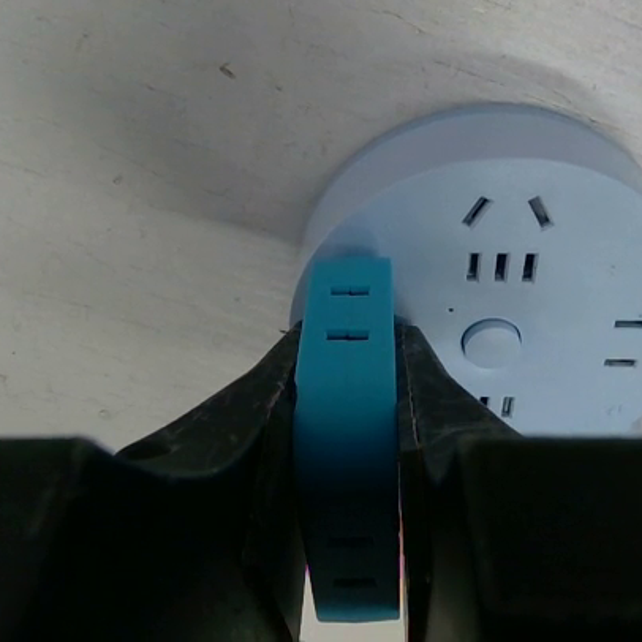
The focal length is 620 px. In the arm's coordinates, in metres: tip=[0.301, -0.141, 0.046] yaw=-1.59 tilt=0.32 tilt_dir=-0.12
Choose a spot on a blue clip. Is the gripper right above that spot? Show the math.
Blue clip: at (347, 369)
Spot straight below the gripper: (359, 338)
Offset right in the picture ≈ -0.001 m
Offset up in the picture ≈ 0.020 m (as if seen from straight overhead; perspective puts the point's pixel below the landing spot)
Picture right, in the arm's axes = (cos(yaw), sin(yaw)) = (cos(-1.59), sin(-1.59)) = (-0.019, -1.000)
Picture up, in the arm's axes = (-sin(yaw), cos(yaw)) = (1.000, -0.019)
Move = offset right · picture right + offset up · picture up = -0.001 · (-0.019, -1.000) + 0.020 · (1.000, -0.019) = (0.020, 0.001) m
Goal = tip + move = (0.301, -0.141) + (0.020, 0.001) = (0.321, -0.140) m
Distance to move = √(0.020² + 0.001²) = 0.02002 m
Lined up (within 0.02 m)? 0.02002 ≥ 0.02, so no
